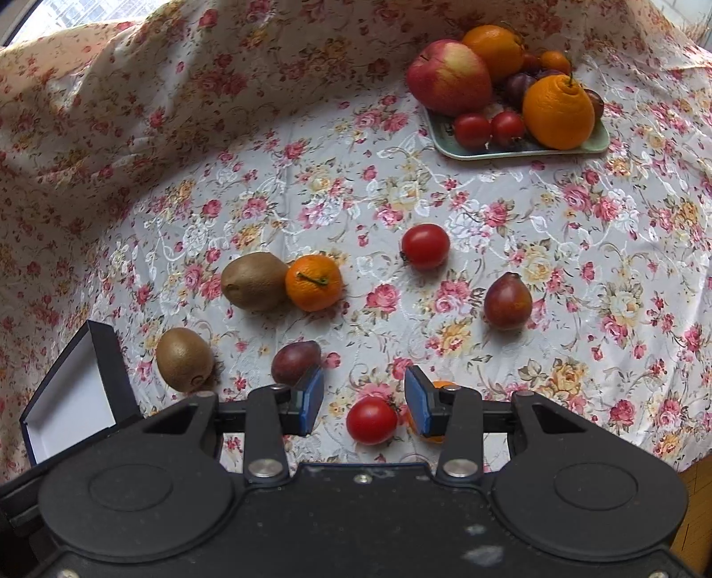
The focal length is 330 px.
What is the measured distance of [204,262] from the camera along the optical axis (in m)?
0.298

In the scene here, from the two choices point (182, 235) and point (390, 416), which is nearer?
point (390, 416)

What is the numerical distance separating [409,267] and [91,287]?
16.61 inches

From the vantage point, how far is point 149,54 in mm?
234

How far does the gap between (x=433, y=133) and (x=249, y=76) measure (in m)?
0.200

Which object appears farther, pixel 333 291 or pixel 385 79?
pixel 385 79

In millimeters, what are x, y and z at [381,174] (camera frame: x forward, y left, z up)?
(283, -14, 104)

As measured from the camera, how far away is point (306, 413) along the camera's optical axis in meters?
0.093

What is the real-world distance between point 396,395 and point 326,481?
186 millimetres

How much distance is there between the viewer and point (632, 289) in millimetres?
209

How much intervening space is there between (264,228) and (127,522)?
0.282 metres

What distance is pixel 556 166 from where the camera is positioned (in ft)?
0.822

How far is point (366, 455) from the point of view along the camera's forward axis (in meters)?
0.225

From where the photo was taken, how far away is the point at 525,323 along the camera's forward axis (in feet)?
0.741

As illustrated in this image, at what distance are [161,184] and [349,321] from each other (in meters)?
0.311

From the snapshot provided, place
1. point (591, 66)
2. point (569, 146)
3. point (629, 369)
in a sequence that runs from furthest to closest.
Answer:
point (591, 66), point (569, 146), point (629, 369)

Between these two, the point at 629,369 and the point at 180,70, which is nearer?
the point at 629,369

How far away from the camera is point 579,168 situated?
0.242 metres

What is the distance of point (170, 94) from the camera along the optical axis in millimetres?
266

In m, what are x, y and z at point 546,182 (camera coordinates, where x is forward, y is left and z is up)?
(0.249, -0.158, 0.096)

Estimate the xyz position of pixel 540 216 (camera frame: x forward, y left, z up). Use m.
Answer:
(0.242, -0.144, 0.062)

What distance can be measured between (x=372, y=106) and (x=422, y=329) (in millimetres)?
233

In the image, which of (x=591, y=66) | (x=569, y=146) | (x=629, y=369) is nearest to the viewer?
(x=629, y=369)
